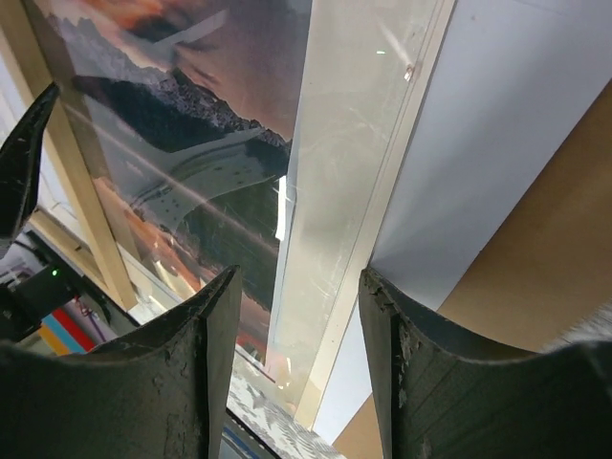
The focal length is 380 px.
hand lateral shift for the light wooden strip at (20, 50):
0.160 metres to the left.
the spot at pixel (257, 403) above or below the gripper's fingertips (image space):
Below.
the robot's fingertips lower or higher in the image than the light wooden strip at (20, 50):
Lower.
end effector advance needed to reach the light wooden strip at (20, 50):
0.138 metres.
